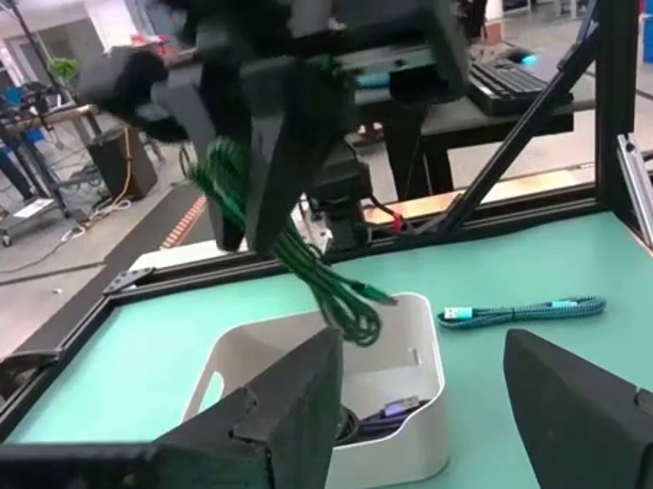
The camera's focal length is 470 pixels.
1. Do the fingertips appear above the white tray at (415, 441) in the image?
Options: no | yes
yes
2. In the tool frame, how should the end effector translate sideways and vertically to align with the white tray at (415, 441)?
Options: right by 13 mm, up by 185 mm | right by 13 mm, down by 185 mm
right by 13 mm, down by 185 mm
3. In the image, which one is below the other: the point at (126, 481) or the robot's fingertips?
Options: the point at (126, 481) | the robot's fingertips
the point at (126, 481)
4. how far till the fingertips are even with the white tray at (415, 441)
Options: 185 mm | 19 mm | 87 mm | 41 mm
185 mm
